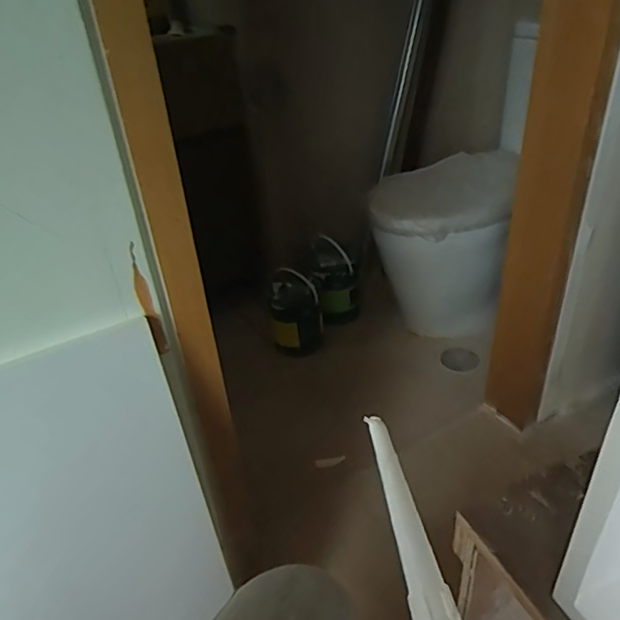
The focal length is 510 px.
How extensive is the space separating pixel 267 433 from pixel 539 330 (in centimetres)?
82.2

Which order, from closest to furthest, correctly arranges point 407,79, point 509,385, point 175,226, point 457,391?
1. point 175,226
2. point 509,385
3. point 457,391
4. point 407,79

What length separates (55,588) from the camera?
694 millimetres

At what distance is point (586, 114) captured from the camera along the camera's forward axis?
2.872 ft

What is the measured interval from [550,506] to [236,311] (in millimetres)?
1273

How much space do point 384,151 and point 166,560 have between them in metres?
1.37

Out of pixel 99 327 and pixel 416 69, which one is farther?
pixel 416 69

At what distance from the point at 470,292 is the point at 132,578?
1117 millimetres

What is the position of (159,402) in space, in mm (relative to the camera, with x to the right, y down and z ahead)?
(-202, 124, 682)

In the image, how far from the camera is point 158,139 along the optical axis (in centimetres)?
50.2

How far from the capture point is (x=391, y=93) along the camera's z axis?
5.333 feet

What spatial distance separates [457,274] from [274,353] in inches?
23.71

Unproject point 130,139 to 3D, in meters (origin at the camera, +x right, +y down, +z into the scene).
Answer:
(-0.173, -0.164, 0.492)

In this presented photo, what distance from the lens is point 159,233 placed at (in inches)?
21.43

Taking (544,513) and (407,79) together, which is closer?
(544,513)

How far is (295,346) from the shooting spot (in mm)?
1573

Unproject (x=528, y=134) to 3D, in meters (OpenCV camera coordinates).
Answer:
(0.395, -0.319, 0.949)

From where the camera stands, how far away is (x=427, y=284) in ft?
4.84

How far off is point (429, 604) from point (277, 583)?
31.0 centimetres

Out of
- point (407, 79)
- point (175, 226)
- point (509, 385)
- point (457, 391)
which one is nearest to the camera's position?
point (175, 226)

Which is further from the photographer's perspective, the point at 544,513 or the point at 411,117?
the point at 411,117

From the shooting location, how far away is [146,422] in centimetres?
69.0

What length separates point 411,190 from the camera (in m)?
1.60
